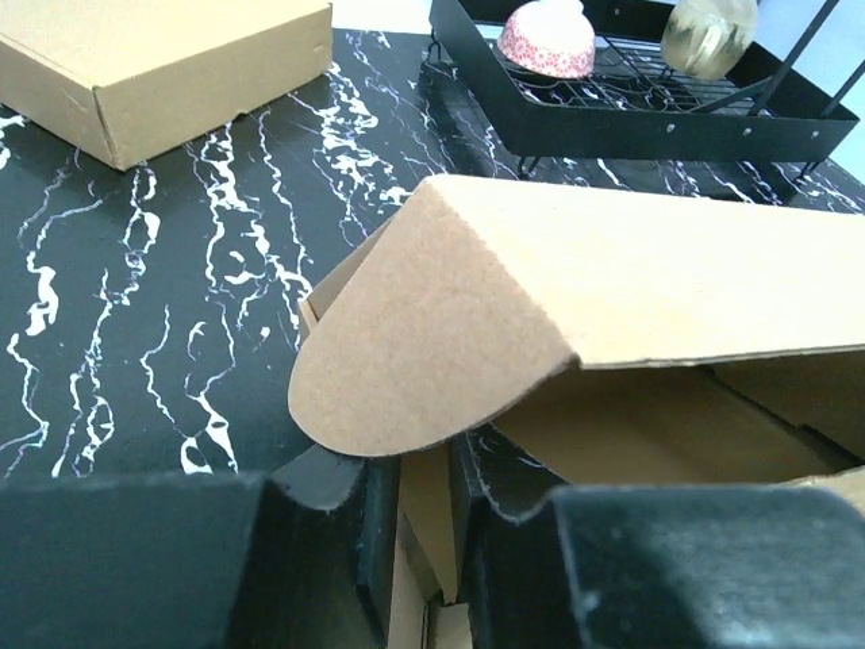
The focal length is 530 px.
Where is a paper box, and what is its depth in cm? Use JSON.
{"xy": [125, 77], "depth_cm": 35.2}
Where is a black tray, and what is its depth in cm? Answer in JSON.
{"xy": [619, 121], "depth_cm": 45.7}
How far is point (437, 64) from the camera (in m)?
0.602
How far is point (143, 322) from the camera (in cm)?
30.4
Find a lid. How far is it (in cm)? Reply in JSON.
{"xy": [493, 284], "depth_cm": 7.9}
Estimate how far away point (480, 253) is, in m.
0.083
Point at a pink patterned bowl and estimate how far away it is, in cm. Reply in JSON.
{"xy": [548, 37], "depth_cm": 56.0}
